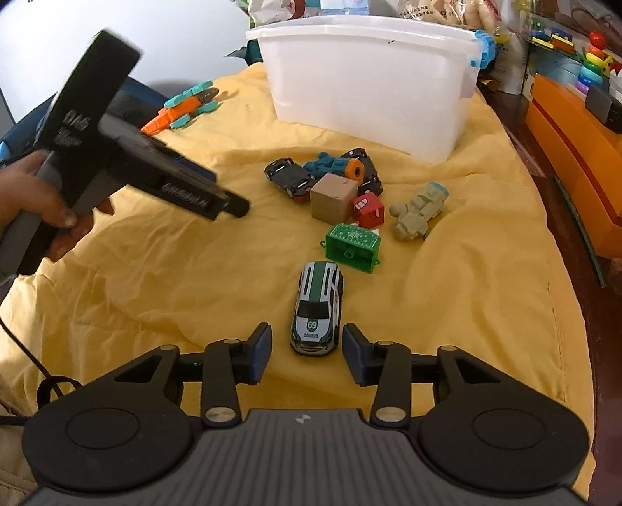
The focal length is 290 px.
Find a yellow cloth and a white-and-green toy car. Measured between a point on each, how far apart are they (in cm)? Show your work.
Yellow cloth: pixel (156, 274), depth ≈ 21.6 cm
White-and-green toy car: pixel (318, 303), depth ≈ 16.9 cm
Gap in the image plane ≈ 13.1 cm
Depth gap = 21.6 - 16.9 = 4.7 cm
Straight-line distance = √(gap in the image plane² + depth gap²) = √(13.1² + 4.7²) = 13.9 cm
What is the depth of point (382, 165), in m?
0.271
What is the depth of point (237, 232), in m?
0.240
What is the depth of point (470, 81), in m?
0.225
